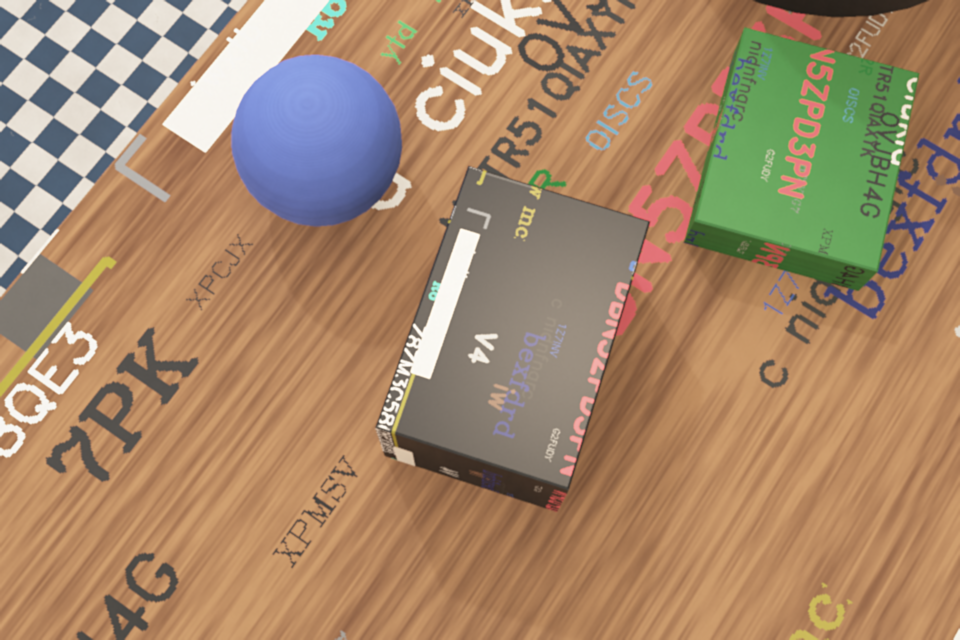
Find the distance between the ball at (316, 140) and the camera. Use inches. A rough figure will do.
18 inches
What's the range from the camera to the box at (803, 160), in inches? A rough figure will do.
20 inches
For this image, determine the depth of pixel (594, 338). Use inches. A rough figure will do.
17 inches
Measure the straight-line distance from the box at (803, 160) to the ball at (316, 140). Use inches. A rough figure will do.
8 inches
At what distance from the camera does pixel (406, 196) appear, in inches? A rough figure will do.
20 inches
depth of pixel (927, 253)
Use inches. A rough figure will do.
20 inches
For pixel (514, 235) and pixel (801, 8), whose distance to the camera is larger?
Pixel (801, 8)
